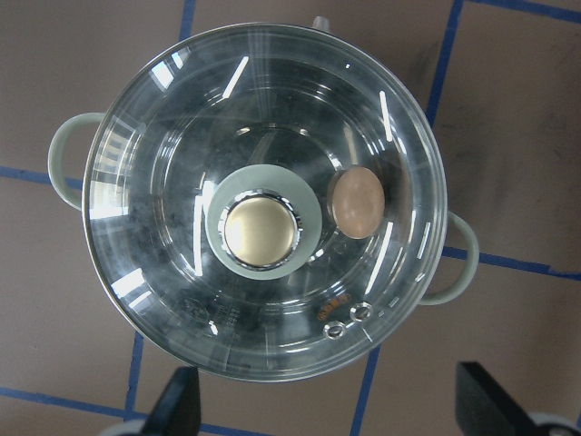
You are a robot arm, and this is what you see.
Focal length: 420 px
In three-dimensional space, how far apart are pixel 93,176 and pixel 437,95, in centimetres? About 30.6 cm.
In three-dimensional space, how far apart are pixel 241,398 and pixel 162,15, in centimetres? About 38.9 cm.
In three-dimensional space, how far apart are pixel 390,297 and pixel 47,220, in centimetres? About 34.2 cm.
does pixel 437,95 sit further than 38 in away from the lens no
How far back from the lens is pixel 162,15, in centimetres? 38.8 cm from the camera.
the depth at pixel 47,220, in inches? It's 16.5 in away.
